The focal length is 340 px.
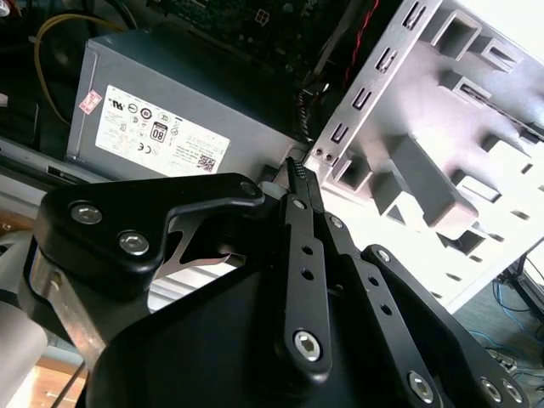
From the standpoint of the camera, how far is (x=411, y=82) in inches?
13.06

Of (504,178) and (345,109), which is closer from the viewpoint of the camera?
(345,109)

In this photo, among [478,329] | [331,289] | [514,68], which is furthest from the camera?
[478,329]

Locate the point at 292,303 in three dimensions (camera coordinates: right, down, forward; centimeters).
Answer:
(0.5, 2.2, 7.3)

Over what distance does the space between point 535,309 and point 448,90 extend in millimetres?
1042

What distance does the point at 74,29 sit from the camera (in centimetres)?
31.6

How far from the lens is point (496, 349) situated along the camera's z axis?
1858 mm

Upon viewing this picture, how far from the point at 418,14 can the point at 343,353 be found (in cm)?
15.5

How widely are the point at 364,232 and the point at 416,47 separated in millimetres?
222

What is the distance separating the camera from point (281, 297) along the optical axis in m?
0.074

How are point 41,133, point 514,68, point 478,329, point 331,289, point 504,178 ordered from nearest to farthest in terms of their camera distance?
point 331,289, point 41,133, point 514,68, point 504,178, point 478,329

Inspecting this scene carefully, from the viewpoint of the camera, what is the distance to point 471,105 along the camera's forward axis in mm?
340

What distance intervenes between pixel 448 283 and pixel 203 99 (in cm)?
44.4

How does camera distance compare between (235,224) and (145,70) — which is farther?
(145,70)

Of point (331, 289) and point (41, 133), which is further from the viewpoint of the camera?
point (41, 133)

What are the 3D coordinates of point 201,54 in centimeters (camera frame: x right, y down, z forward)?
(-5.7, -12.0, 27.4)

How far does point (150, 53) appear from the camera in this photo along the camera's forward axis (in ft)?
0.698

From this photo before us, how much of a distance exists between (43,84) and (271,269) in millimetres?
284

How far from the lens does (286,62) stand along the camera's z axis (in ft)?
1.040

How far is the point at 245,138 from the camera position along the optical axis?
209mm

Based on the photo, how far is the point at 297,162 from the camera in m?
0.163

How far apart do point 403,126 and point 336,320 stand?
1.036ft

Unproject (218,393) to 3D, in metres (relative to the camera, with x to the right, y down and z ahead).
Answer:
(-0.009, 0.033, 0.057)
